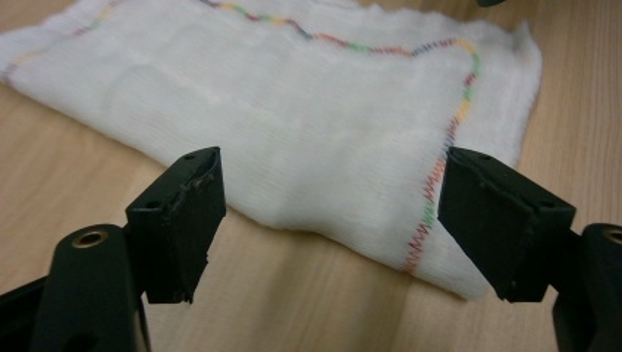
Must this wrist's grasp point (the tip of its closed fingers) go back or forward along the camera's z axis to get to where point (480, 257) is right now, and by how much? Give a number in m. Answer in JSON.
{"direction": "back", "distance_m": 0.026}

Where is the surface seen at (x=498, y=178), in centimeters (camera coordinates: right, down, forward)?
(4.5, 0.0, 7.6)

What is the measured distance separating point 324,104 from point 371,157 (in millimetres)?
38

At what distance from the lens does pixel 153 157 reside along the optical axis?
0.153 meters

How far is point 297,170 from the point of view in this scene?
148 mm

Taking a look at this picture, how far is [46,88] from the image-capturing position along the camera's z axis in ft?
0.580

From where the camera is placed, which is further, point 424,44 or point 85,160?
point 424,44

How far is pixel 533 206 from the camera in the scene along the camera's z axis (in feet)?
0.217

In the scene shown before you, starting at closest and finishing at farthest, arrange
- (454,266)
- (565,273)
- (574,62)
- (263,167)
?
(565,273), (454,266), (263,167), (574,62)

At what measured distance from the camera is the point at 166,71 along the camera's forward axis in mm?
179

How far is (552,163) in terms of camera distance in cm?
14.5

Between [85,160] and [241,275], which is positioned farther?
[85,160]

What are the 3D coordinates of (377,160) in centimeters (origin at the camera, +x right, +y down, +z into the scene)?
(3.1, -0.7, 14.9)

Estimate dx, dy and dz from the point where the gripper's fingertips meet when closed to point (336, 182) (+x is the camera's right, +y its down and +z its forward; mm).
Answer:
(7, 7, 37)

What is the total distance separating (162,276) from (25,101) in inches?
6.78

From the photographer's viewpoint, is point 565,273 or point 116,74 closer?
point 565,273

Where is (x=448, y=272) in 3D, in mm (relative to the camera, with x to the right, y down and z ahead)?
(54, 38, 125)

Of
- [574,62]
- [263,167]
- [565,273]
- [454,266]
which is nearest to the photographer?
[565,273]

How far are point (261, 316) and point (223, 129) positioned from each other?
0.089 m

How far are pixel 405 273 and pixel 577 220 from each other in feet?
0.254

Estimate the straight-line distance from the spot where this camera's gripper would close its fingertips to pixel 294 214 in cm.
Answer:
3.9

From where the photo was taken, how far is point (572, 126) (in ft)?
0.505

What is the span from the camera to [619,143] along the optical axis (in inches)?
5.87

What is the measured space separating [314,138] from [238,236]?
0.059 metres

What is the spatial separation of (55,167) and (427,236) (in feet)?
0.578

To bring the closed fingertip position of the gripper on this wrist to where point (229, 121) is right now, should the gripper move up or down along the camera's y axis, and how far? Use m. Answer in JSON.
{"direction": "up", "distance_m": 0.023}

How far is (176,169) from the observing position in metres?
0.085
